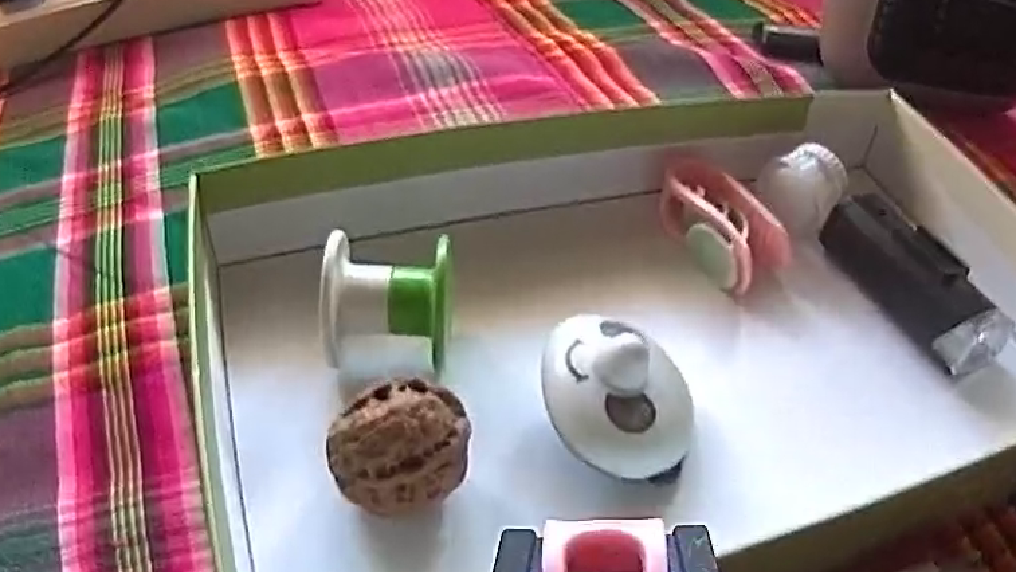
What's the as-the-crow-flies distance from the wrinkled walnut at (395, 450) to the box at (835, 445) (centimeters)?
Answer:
Best guess: 11.3 centimeters.
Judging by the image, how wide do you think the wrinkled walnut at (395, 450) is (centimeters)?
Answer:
It's about 3.2 centimeters across.
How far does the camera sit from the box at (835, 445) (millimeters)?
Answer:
The depth is 211 millimeters.
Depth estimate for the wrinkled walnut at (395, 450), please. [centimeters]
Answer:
Its depth is about 17.0 centimeters.
